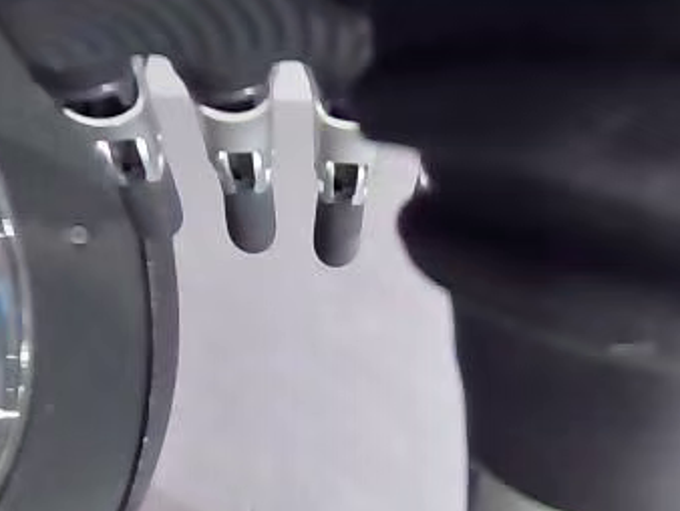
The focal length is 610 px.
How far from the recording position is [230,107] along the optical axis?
0.130 m

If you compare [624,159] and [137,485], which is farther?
[137,485]

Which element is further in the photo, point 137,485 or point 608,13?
point 137,485

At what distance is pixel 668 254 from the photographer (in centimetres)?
5.3

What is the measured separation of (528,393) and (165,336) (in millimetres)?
184

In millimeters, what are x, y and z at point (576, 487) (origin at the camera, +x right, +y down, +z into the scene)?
(28, 27, 69)

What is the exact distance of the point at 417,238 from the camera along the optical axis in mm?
69

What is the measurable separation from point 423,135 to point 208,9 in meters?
0.031

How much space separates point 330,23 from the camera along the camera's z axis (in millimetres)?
65

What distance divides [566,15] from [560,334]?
0.028 m

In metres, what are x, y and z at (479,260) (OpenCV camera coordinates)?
(0.014, 0.001, 0.061)

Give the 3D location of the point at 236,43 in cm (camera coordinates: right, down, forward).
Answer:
(-1.2, -2.5, 7.6)

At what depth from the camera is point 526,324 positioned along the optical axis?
0.203ft

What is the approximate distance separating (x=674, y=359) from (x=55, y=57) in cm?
9.0

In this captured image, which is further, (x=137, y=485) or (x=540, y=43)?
(x=137, y=485)

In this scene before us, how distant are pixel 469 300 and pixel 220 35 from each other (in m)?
0.043

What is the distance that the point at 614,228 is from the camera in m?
0.054

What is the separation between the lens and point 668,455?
5.9 cm

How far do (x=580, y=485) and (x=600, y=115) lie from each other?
0.042 metres

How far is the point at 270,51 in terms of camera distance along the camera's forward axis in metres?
0.074

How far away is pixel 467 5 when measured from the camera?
52 mm
